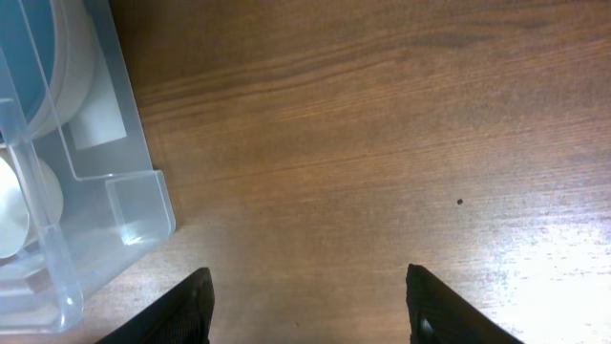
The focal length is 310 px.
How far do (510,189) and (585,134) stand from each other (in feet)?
0.212

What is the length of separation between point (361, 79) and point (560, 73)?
0.147 metres

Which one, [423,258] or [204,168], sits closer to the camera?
[423,258]

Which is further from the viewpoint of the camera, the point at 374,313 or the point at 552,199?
the point at 374,313

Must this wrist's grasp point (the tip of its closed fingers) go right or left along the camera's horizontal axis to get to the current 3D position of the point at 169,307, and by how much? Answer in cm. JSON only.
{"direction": "left", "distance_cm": 3.0}

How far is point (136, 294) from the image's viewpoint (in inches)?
14.03

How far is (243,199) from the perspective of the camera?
30.5 cm

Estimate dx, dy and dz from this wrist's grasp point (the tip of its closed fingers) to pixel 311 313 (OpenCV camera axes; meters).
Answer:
(0.009, 0.108, 0.213)

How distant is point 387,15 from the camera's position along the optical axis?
24.9 cm

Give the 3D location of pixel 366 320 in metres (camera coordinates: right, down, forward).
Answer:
(0.061, 0.144, 0.296)

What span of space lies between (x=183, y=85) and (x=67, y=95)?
0.096 metres

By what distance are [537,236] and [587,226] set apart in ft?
0.115

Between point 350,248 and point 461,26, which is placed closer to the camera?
point 461,26

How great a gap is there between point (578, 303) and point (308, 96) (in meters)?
0.280

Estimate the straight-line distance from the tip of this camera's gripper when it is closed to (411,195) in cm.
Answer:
19.8

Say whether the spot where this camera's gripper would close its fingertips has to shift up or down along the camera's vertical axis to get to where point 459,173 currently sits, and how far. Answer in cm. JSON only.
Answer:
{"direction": "up", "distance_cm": 3.3}

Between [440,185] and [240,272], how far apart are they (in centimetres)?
21.2

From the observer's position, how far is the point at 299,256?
0.301 meters

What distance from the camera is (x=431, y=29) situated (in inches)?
9.59

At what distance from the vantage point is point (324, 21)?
261mm

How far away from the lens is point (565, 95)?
0.230 meters

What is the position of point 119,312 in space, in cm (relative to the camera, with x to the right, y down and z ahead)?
(-21.9, 16.9, 36.7)

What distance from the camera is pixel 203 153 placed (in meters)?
0.307

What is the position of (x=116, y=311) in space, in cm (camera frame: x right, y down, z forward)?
(-22.2, 16.9, 36.8)

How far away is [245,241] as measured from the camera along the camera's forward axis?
31.2cm
